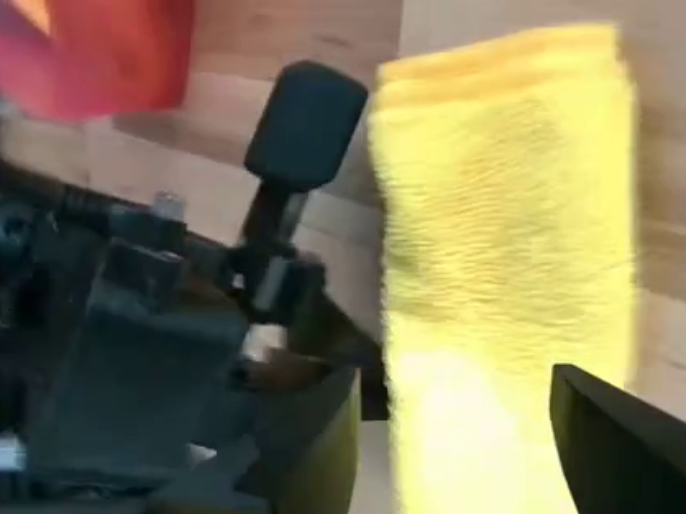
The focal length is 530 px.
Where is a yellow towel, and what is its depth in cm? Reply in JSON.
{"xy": [504, 114], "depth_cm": 14.6}
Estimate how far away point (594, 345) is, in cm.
15.5
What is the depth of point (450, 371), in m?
0.173
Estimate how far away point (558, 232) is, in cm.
14.9
